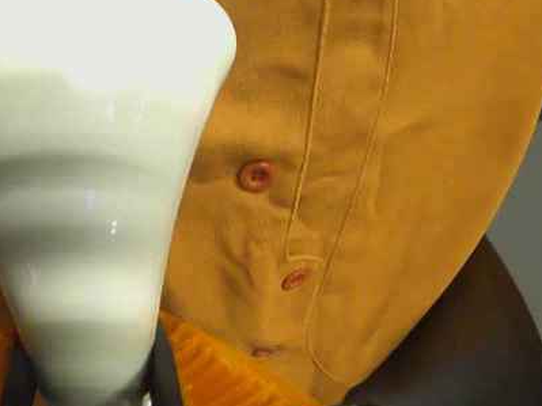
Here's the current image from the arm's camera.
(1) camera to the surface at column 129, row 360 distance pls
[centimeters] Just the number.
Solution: 11.2
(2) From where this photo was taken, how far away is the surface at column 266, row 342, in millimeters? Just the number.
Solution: 254
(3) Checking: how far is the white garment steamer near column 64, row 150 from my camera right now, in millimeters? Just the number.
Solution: 95
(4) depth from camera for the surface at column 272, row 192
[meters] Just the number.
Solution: 0.188
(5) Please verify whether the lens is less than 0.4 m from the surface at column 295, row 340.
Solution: Yes
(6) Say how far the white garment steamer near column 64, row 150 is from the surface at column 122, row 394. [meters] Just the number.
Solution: 0.079
